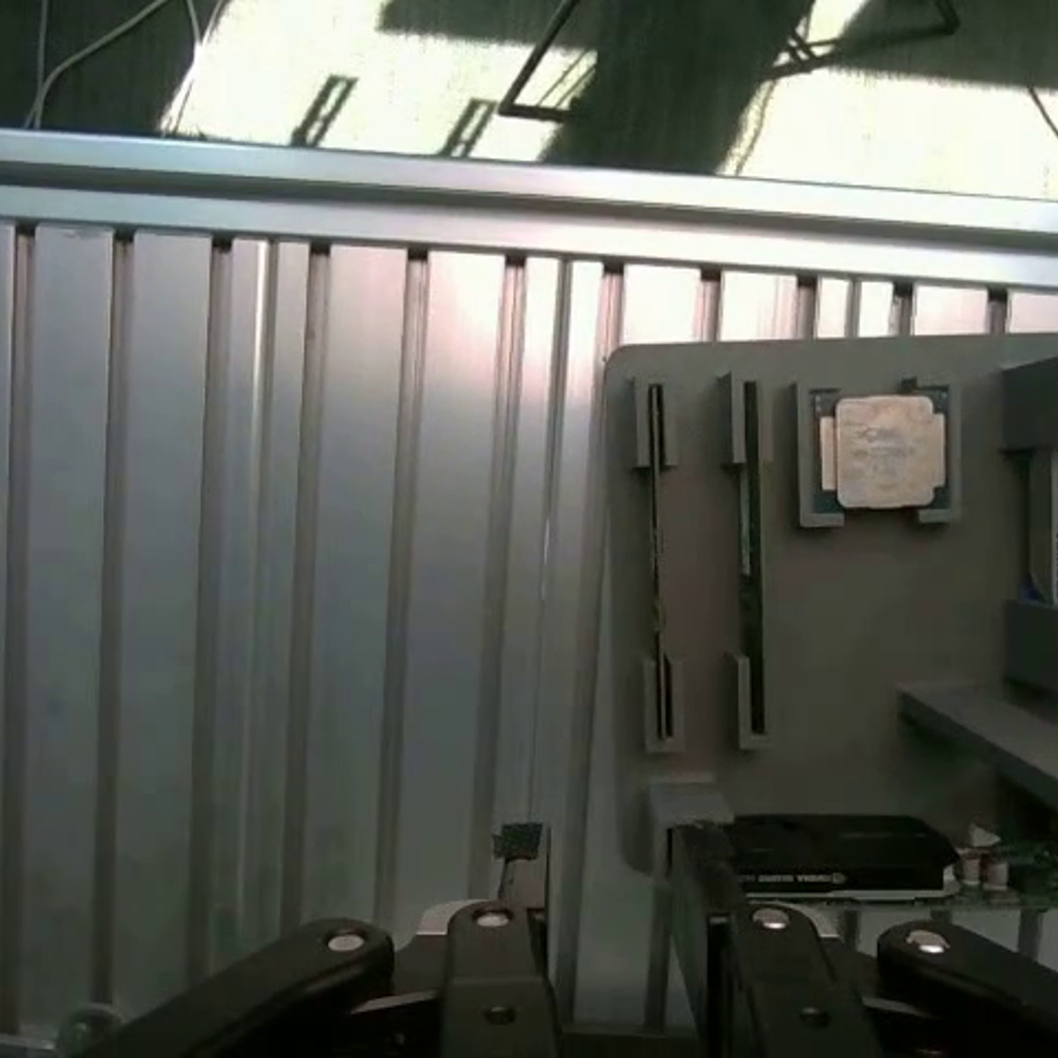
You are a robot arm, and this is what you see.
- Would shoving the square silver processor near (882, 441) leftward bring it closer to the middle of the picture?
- yes
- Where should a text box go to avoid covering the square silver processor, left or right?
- left
